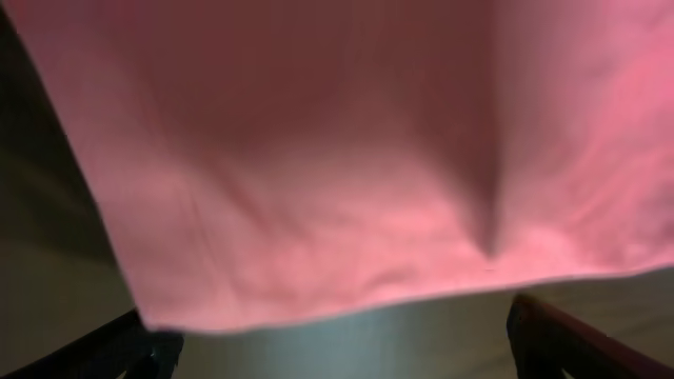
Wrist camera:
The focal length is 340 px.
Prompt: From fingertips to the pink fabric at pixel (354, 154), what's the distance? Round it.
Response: 4 cm

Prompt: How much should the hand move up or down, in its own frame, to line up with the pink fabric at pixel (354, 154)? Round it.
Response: up: 4 cm

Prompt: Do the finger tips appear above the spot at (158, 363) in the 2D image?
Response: yes

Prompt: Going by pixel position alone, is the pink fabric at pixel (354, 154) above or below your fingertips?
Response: above

